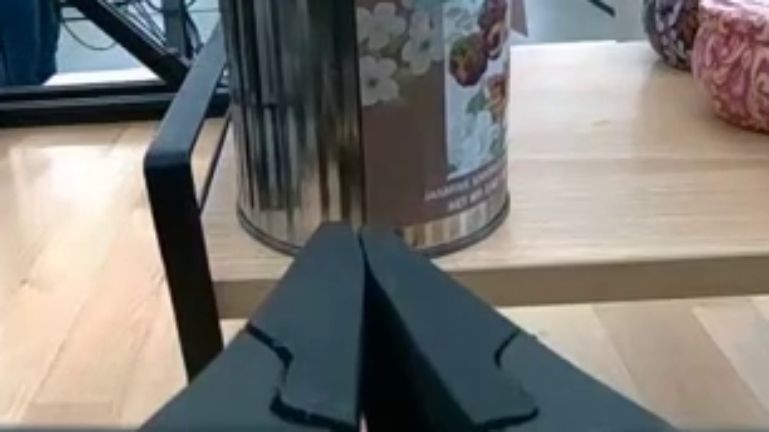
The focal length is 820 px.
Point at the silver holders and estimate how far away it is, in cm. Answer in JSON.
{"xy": [363, 48], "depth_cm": 17.6}
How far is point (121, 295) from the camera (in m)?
0.47
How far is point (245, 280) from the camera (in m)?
0.19
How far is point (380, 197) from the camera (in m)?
0.19
